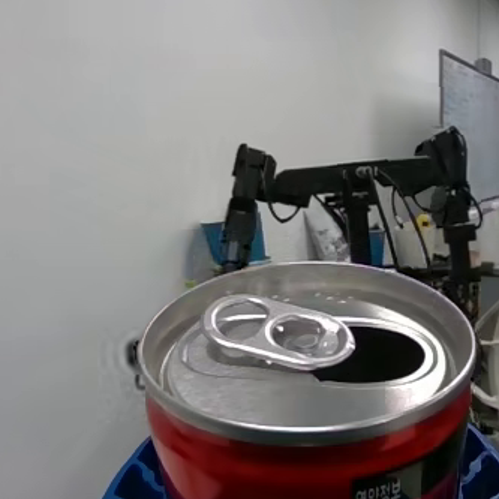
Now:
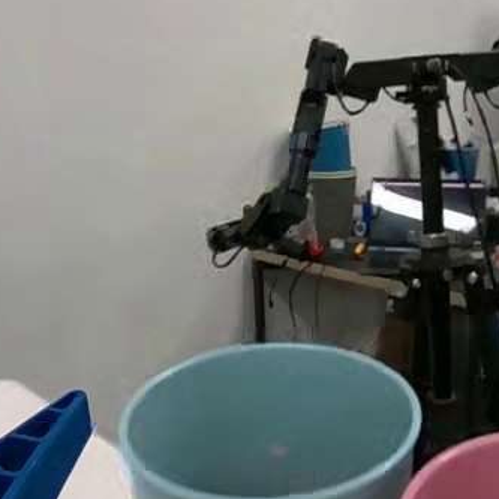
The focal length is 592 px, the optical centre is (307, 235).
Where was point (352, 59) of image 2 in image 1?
[261, 148]
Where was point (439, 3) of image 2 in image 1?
[340, 94]
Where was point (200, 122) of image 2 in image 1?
[108, 217]
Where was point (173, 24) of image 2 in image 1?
[79, 118]
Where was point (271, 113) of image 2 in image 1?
[182, 204]
